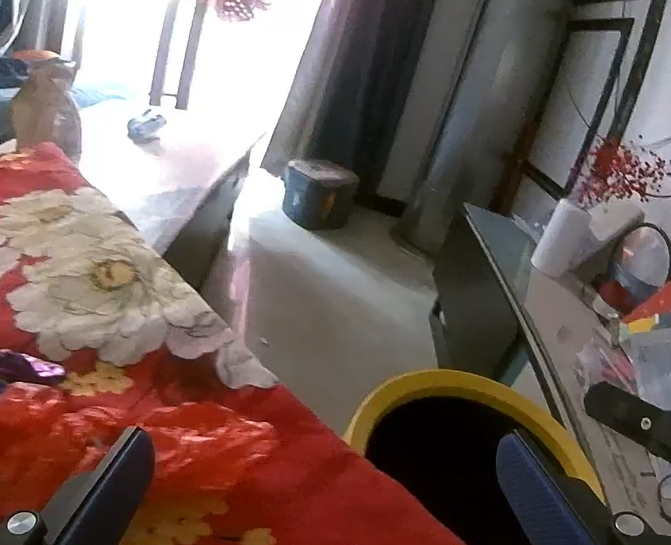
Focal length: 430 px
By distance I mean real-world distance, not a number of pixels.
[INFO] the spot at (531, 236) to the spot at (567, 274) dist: 22.8 centimeters.
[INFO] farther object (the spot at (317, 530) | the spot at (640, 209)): The spot at (640, 209).
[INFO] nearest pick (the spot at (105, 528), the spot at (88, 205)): The spot at (105, 528).
